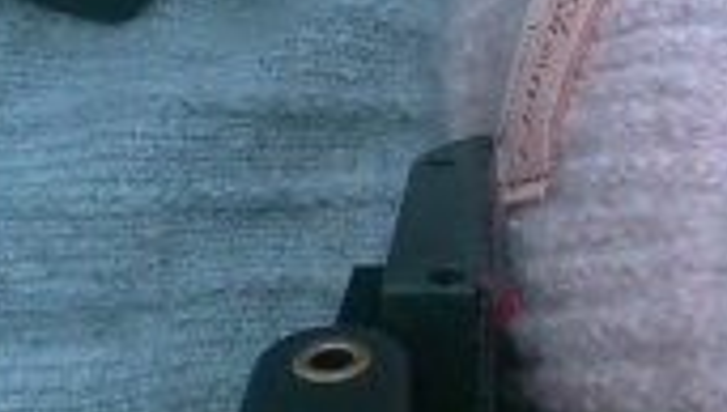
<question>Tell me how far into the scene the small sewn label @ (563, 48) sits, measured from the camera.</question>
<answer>It's about 8.9 cm away.</answer>
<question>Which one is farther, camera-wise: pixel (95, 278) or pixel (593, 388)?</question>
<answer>I'd go with pixel (95, 278).</answer>
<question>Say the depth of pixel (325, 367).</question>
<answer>Pixel (325, 367) sits about 7.0 cm away.</answer>
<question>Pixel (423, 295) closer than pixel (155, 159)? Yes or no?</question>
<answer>yes</answer>
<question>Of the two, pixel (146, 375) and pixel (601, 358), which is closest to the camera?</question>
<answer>Pixel (601, 358) sits closer.</answer>
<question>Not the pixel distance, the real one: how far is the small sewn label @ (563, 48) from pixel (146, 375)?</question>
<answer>About 5.8 cm apart.</answer>
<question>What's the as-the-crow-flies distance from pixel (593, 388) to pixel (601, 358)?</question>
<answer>Around 0.3 cm.</answer>
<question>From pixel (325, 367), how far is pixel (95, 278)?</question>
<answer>~4.9 cm</answer>
